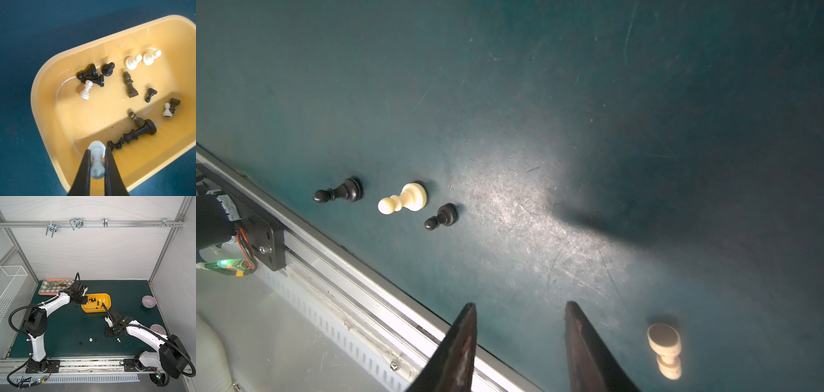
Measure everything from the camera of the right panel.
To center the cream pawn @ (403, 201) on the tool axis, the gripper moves 3 inches to the left and 0 inches up.
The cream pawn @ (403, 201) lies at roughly 7 inches from the camera.
